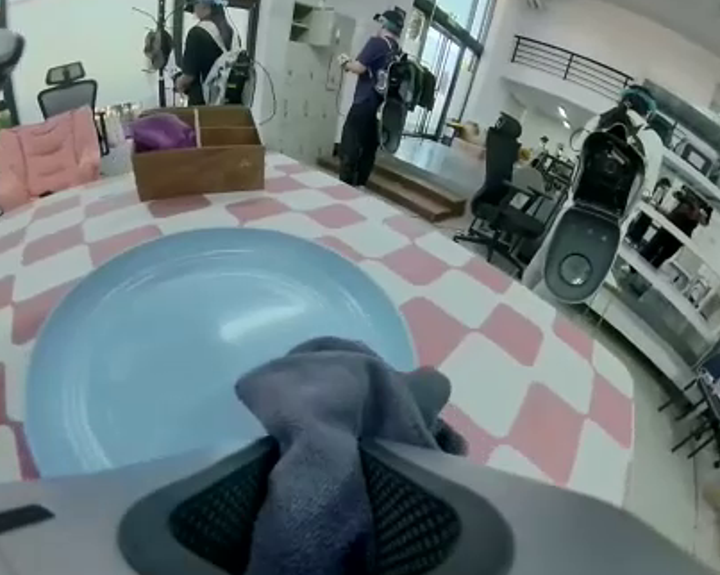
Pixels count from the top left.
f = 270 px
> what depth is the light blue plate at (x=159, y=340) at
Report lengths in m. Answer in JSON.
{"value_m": 0.15}
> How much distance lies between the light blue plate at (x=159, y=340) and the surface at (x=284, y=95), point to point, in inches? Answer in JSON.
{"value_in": 128}
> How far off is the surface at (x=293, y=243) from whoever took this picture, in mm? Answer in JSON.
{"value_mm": 240}
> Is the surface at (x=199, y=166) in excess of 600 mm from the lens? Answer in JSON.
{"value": false}
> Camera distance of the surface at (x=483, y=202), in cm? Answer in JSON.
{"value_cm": 208}
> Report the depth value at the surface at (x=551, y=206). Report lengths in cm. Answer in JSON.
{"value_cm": 223}
